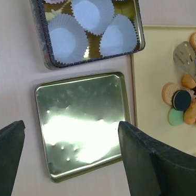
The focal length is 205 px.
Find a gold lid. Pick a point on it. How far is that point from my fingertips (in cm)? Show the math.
Where the fingertips would meet: at (71, 124), depth ~ 14.9 cm
Gold lid: at (83, 123), depth ~ 37.5 cm
Ahead = object depth - fingertip depth = 37.5 - 14.9 = 22.6 cm
Right of the fingertips ~ 1.4 cm
Down from the fingertips ~ 2.2 cm
Distance = sqrt(ahead**2 + right**2 + down**2) = sqrt(22.6**2 + 1.4**2 + 2.2**2) = 22.7 cm
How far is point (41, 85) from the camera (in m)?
0.337
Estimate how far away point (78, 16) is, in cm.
32.5
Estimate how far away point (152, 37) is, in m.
0.422
